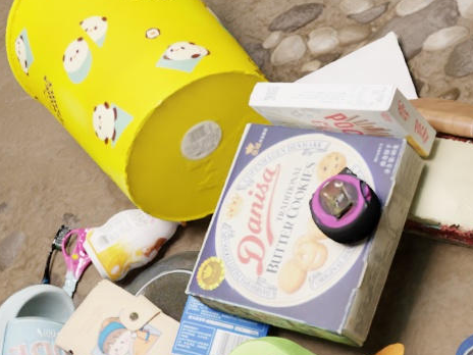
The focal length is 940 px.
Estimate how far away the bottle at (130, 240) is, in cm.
101.6
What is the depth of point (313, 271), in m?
0.832
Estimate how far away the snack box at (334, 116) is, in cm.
85.7
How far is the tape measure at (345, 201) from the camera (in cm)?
78.6
